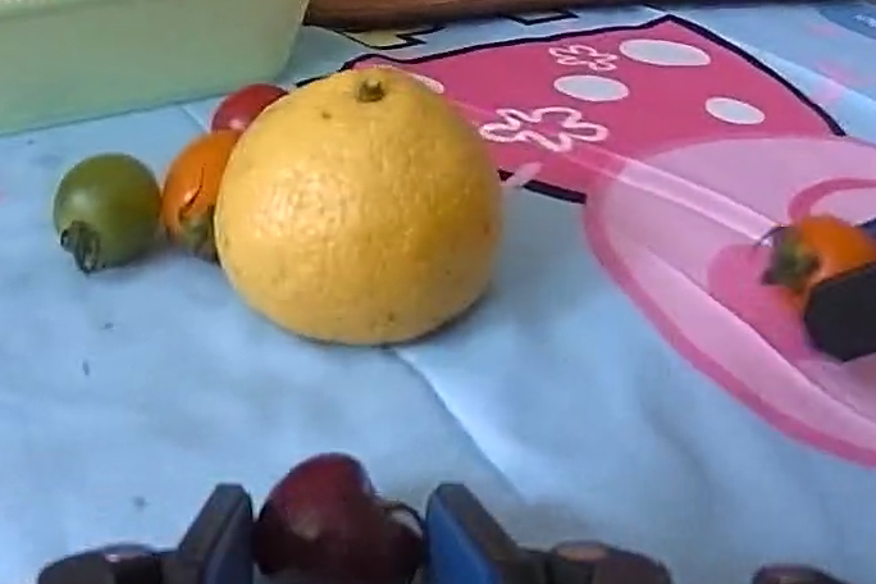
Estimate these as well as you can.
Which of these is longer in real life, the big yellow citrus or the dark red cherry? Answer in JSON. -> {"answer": "big yellow citrus"}
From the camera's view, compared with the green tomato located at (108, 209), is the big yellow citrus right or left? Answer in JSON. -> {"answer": "right"}
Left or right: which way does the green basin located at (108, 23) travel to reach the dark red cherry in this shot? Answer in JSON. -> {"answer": "right"}
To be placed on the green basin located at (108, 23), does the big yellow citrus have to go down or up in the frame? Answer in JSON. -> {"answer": "up"}
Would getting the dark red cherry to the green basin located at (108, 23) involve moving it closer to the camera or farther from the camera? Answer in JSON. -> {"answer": "farther"}
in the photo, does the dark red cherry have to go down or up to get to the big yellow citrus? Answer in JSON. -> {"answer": "up"}
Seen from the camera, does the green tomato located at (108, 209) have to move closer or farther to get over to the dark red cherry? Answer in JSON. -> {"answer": "closer"}
